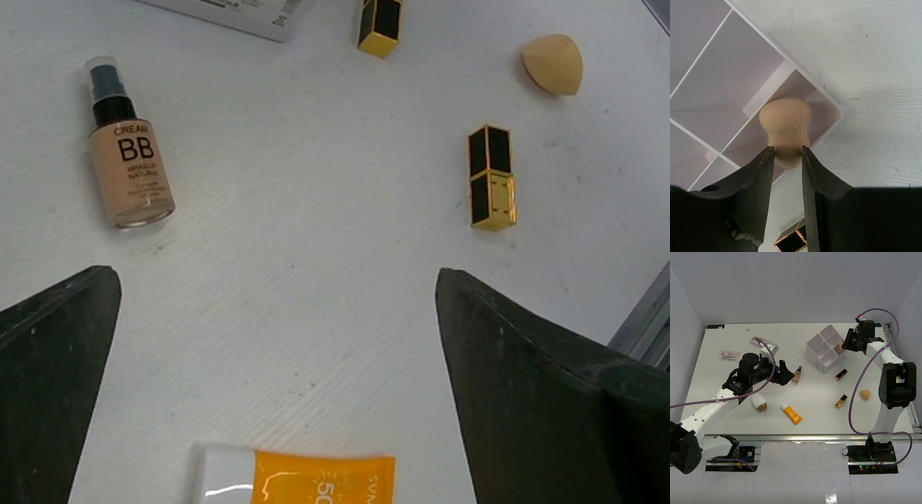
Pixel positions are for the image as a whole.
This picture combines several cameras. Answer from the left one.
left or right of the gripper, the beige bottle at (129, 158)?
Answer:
Left
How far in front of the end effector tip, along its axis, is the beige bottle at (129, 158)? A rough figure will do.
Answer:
0.14 m
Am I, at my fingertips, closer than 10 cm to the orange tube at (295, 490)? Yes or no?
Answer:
No
